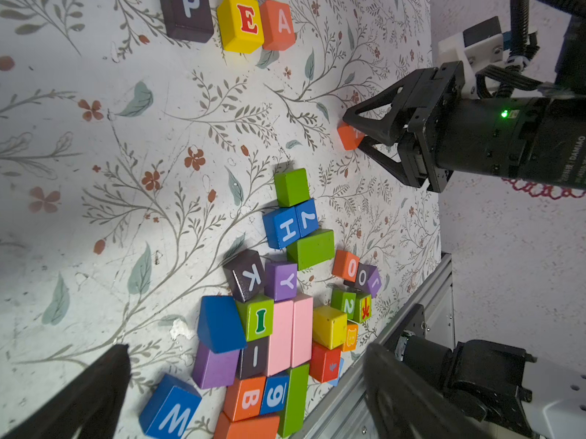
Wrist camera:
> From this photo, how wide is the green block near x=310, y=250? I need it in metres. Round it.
Somewhere near 0.03 m.
